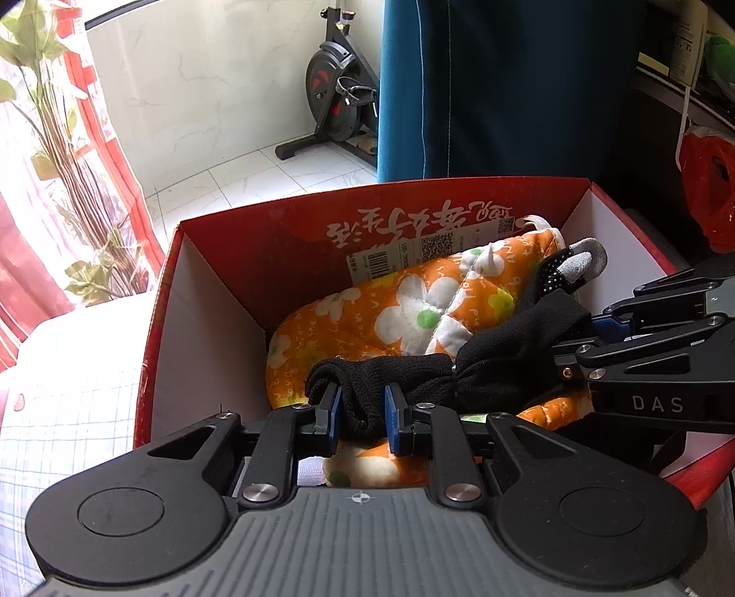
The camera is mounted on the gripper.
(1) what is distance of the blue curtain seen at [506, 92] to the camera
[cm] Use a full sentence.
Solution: The camera sees the blue curtain seen at [506, 92] at a depth of 27.0 cm.
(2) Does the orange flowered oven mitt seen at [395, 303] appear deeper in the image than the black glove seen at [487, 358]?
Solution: Yes.
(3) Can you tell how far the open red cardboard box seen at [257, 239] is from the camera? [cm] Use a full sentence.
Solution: From where the picture was taken, the open red cardboard box seen at [257, 239] is about 20.5 cm away.
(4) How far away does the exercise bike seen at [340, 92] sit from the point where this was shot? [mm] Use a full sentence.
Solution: The distance from the camera to the exercise bike seen at [340, 92] is 1131 mm.
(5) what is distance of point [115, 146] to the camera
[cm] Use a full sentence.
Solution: In camera coordinates, point [115, 146] has a depth of 55.3 cm.
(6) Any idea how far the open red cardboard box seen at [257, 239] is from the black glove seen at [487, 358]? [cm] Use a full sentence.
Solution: In the real scene, the open red cardboard box seen at [257, 239] and the black glove seen at [487, 358] are separated by 15.0 cm, point to point.
